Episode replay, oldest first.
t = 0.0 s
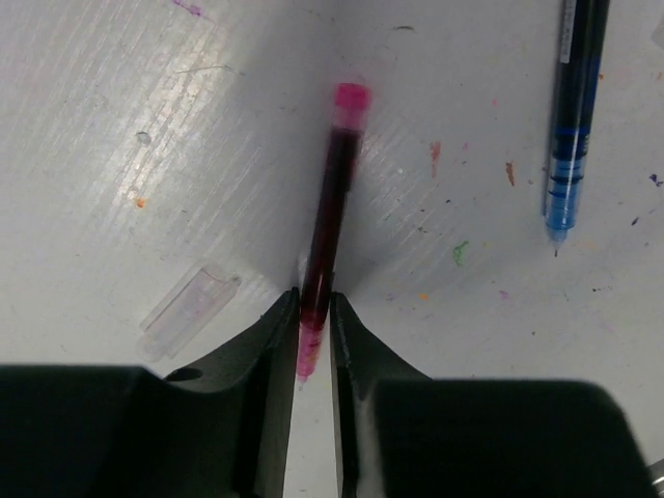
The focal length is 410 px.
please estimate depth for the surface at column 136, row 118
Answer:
roughly 112 millimeters
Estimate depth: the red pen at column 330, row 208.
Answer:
roughly 129 millimeters
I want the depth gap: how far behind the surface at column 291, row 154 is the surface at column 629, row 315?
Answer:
roughly 49 millimeters
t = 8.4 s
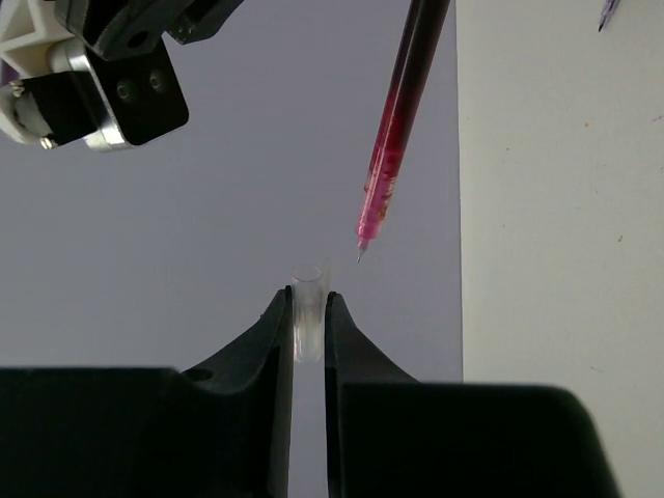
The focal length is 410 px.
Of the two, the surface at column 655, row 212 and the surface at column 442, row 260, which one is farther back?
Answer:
the surface at column 442, row 260
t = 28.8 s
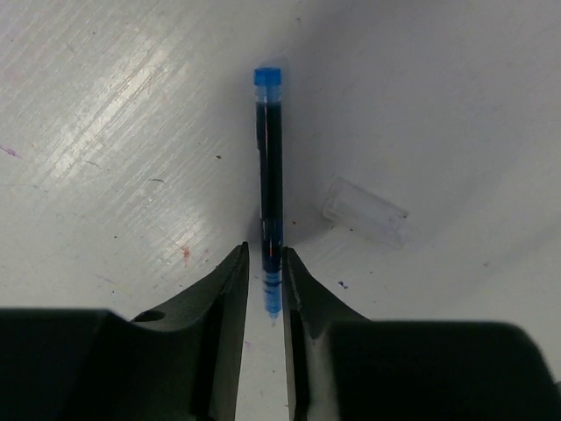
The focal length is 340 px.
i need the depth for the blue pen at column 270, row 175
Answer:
roughly 135 millimeters
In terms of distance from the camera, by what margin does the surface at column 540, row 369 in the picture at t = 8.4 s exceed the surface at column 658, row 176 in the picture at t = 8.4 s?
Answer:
roughly 169 millimeters
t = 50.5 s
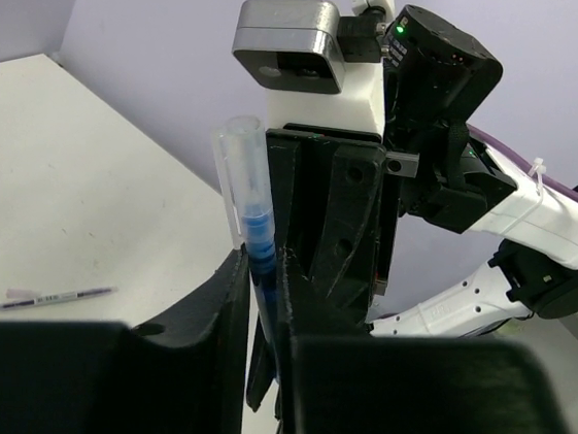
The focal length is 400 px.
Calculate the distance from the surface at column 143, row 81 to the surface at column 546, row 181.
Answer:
roughly 712 millimeters
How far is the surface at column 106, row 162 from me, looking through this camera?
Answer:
roughly 677 millimeters
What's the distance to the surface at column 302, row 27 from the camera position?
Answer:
roughly 152 millimeters
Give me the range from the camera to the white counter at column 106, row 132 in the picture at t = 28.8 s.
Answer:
roughly 126 millimeters
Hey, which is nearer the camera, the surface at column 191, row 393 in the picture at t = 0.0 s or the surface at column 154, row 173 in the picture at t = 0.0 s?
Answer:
the surface at column 191, row 393 in the picture at t = 0.0 s
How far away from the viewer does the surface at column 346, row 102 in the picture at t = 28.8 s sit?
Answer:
roughly 128 millimeters
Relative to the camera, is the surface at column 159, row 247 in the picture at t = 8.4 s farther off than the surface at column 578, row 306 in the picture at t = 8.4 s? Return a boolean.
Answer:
true
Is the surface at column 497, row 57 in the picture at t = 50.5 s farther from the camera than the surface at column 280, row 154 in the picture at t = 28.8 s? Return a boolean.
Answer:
true
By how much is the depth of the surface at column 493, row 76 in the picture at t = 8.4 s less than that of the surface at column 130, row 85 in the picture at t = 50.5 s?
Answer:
275 millimeters
